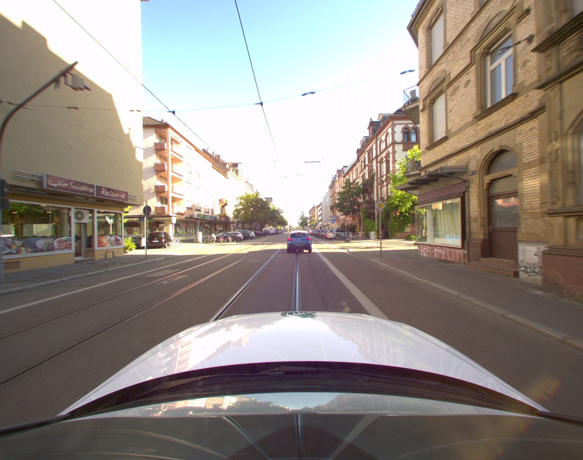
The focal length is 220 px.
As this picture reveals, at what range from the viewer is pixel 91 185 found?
1090 cm

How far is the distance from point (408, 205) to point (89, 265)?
2764 centimetres

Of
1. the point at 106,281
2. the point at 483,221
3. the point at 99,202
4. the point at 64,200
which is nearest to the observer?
the point at 106,281

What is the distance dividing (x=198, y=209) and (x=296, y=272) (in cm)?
3668

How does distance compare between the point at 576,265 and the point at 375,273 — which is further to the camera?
the point at 375,273

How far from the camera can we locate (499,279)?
20.0 feet

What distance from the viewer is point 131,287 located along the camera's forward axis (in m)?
6.24

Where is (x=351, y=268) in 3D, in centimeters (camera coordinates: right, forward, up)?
(216, 838, -153)

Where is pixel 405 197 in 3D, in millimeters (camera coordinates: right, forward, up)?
(14139, 28074, 3985)

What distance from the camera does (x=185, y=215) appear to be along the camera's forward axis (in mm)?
32999

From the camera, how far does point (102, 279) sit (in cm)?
759

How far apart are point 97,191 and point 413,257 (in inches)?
645

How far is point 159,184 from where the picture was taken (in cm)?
3013

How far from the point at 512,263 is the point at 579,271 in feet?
9.05

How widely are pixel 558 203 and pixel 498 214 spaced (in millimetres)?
3225

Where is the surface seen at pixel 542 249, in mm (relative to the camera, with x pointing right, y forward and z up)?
(5510, 4868, -461)

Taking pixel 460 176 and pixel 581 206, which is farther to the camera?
pixel 460 176

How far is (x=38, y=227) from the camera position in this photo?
2965 cm

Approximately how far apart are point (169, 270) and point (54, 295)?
3510 mm

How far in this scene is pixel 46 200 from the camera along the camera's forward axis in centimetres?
974

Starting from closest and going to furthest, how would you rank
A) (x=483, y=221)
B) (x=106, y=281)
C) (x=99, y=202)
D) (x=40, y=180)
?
(x=106, y=281) → (x=483, y=221) → (x=40, y=180) → (x=99, y=202)

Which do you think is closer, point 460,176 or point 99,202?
point 460,176

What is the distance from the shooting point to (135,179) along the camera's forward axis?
14.1 meters
